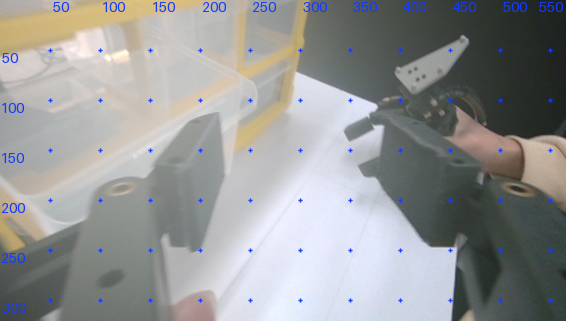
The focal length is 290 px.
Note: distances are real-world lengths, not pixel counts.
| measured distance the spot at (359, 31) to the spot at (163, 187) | 94.4cm |
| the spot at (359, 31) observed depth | 89.0cm |
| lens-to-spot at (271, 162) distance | 40.6cm |
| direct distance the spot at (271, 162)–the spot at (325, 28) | 70.1cm |
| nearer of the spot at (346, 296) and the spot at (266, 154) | the spot at (346, 296) |
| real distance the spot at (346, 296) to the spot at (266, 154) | 21.1cm |
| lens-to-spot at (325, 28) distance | 93.8cm |
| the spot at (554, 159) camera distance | 34.7cm |
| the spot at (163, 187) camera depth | 8.2cm |
